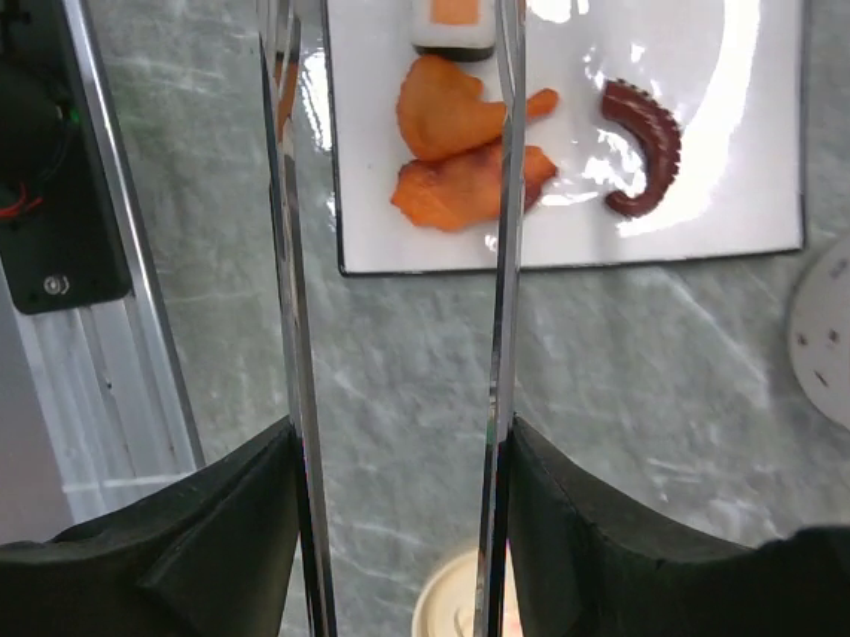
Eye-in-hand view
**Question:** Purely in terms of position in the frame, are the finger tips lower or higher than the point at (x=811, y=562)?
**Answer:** In the frame, the finger tips appear higher than the point at (x=811, y=562).

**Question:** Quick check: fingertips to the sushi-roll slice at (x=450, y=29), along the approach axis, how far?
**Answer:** Still 7.7 inches.

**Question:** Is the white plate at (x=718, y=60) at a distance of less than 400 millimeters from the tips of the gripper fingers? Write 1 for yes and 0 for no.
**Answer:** 1

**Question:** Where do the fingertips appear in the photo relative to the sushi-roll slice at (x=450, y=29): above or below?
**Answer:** In the photo, the fingertips are below the sushi-roll slice at (x=450, y=29).

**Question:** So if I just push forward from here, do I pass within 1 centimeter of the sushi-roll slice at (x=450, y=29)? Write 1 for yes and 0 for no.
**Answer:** 0

